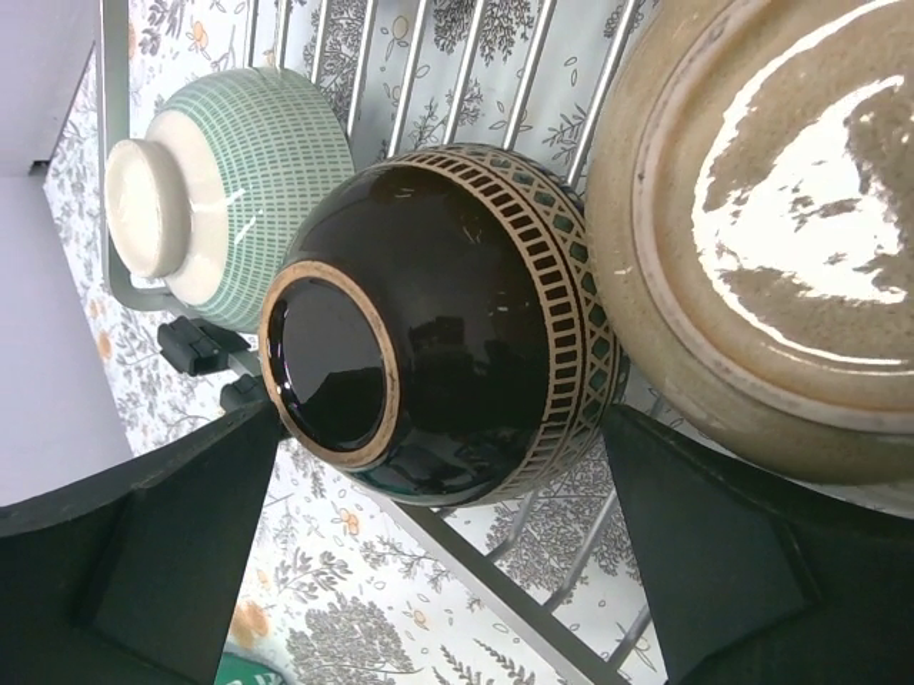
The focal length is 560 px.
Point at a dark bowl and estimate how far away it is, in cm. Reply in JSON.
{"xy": [443, 357], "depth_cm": 12.2}
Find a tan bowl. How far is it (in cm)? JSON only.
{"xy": [750, 191], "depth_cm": 7.2}
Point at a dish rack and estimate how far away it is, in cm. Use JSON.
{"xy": [531, 620], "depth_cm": 16.5}
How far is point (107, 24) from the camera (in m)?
0.20
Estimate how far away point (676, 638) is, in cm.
10.5
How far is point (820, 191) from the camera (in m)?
0.07
